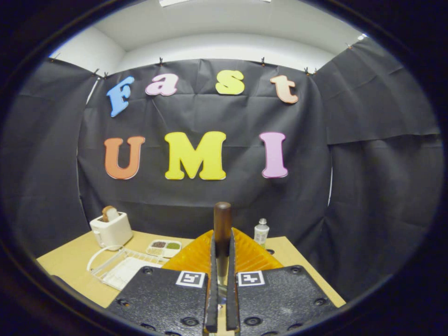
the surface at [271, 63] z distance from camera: 84.0 centimetres
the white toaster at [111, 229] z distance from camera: 45.4 centimetres
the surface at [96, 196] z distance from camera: 73.2 centimetres
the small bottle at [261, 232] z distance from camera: 51.7 centimetres
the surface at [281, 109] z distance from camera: 84.1 centimetres
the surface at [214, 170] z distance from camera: 81.7 centimetres
